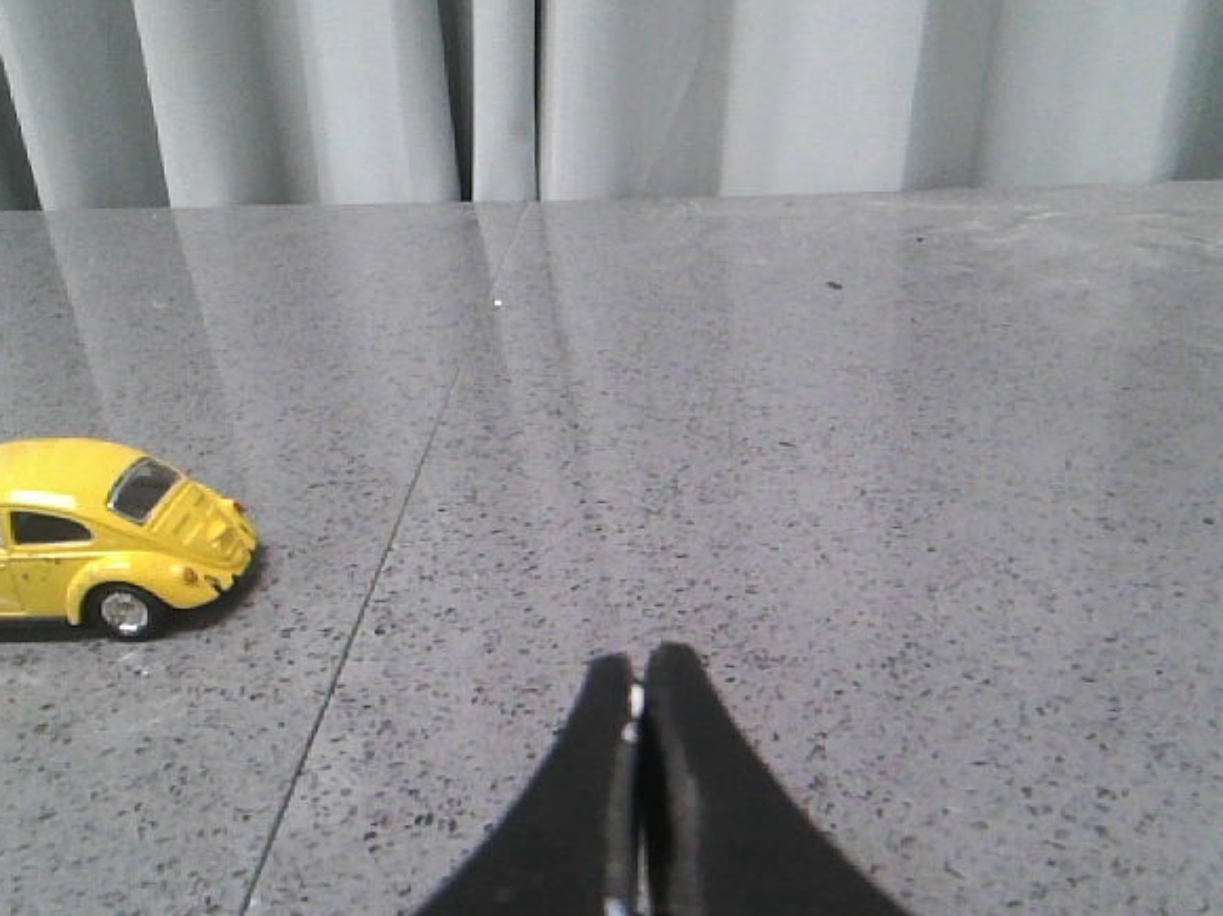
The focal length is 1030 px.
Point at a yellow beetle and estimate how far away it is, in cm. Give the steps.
Position in the image: (89, 533)
Edges: (97, 623), (122, 444)
Size in the image = √((122 - 97)² + (623 - 444)²) = 181 px
True size ≈ 4.7 cm
Distance from the camera = focal length · true size / size in the image = 1030 · 4.7 / 181 = 26.7 cm
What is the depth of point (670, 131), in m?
0.678
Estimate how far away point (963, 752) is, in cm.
22.1
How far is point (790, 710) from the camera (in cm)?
23.4
